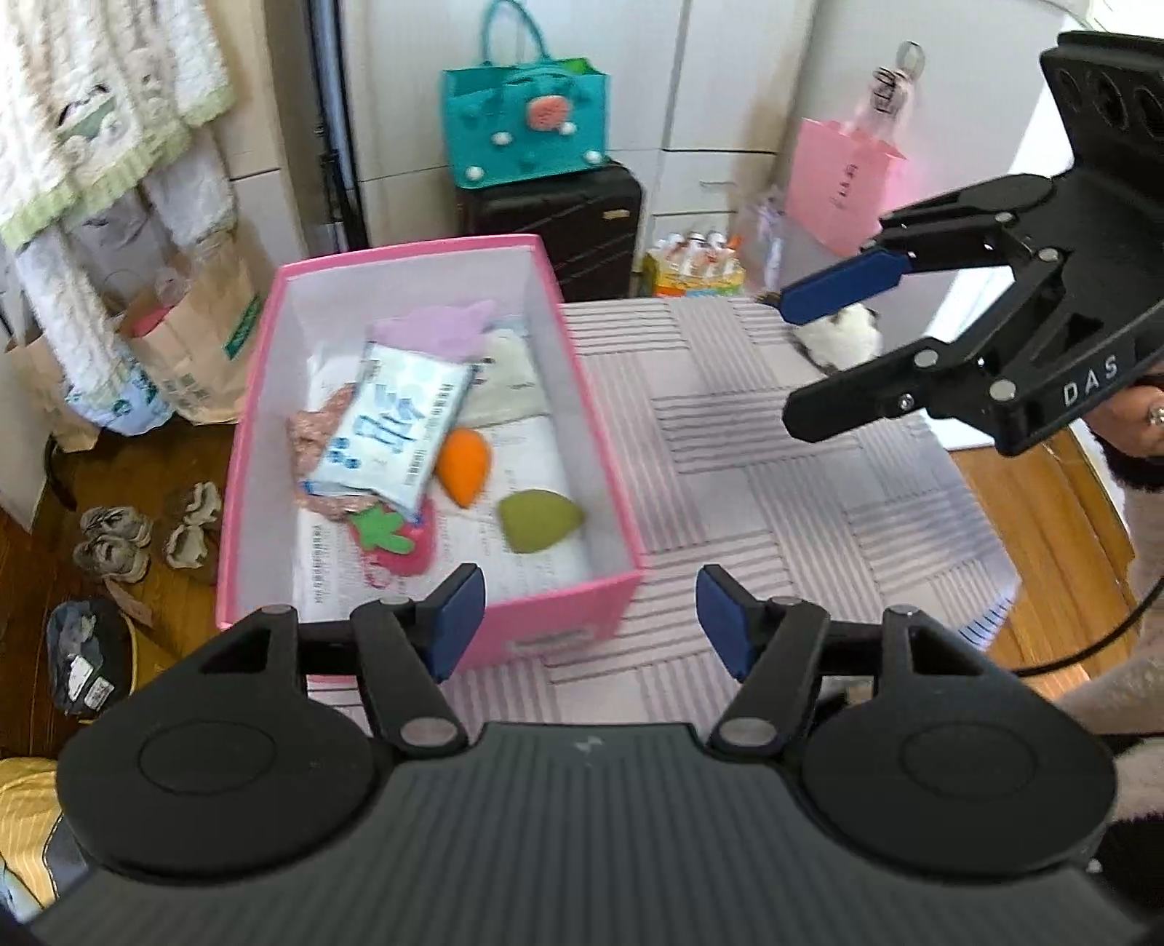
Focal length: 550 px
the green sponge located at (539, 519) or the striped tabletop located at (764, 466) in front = green sponge
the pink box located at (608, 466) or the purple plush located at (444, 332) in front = pink box
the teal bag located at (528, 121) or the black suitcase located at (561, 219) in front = teal bag
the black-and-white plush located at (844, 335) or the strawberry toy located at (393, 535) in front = strawberry toy
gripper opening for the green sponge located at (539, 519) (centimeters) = 5.0
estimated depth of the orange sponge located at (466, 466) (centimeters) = 34.4
